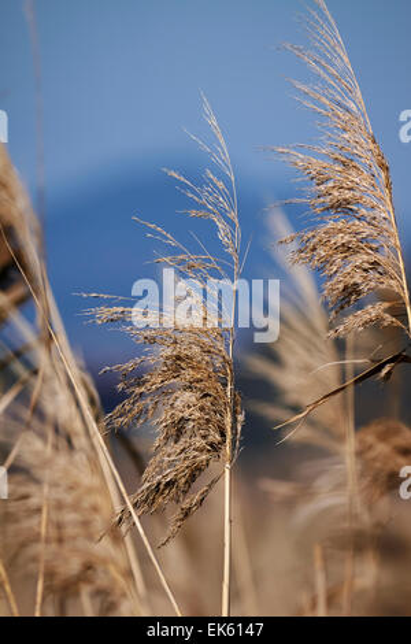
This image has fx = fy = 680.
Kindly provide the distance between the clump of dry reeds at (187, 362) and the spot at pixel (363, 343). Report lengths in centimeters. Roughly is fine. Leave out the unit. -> 27
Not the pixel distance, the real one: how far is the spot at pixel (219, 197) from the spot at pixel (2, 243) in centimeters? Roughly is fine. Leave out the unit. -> 20
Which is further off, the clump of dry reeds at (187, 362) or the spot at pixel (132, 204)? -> spot at pixel (132, 204)
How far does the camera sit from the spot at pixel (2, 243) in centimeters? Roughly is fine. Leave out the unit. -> 55
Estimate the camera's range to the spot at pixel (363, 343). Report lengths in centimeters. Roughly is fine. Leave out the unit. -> 79
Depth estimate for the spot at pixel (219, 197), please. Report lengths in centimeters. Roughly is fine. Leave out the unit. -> 62
